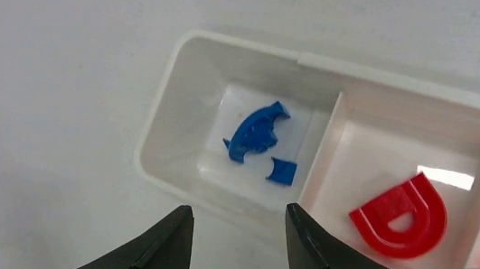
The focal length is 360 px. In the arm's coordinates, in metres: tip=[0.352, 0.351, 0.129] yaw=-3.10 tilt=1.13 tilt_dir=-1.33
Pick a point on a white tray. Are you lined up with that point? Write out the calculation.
White tray: at (171, 111)
Where the gripper would land, going straight down: (301, 223)
Gap right in the picture ≈ -0.070 m
Gap up in the picture ≈ 0.072 m
Picture right, in the arm's axes = (cos(yaw), sin(yaw)) = (cos(-3.10), sin(-3.10)) = (-0.999, -0.042)
Picture up, in the arm's axes = (-sin(yaw), cos(yaw)) = (0.042, -0.999)
Move = gap right * picture right + gap up * picture up = -0.070 * (-0.999, -0.042) + 0.072 * (0.042, -0.999) = (0.073, -0.069) m
New position = tip + move = (0.352, 0.351) + (0.073, -0.069) = (0.425, 0.282) m
Distance to move = sqrt(0.073^2 + (-0.069)^2) = 0.100 m
Lined up (within 0.02 m)? 0.100 >= 0.02, so no
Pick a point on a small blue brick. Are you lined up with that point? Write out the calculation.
Small blue brick: at (279, 171)
Where the gripper would land, going straight down: (301, 223)
Gap right in the picture ≈ -0.012 m
Gap up in the picture ≈ 0.035 m
Picture right, in the arm's axes = (cos(yaw), sin(yaw)) = (cos(-3.10), sin(-3.10)) = (-0.999, -0.042)
Picture up, in the arm's axes = (-sin(yaw), cos(yaw)) = (0.042, -0.999)
Move = gap right * picture right + gap up * picture up = -0.012 * (-0.999, -0.042) + 0.035 * (0.042, -0.999) = (0.013, -0.034) m
New position = tip + move = (0.352, 0.351) + (0.013, -0.034) = (0.365, 0.317) m
Distance to move = sqrt(0.013^2 + (-0.034)^2) = 0.036 m
Lined up (within 0.02 m)? 0.036 >= 0.02, so no
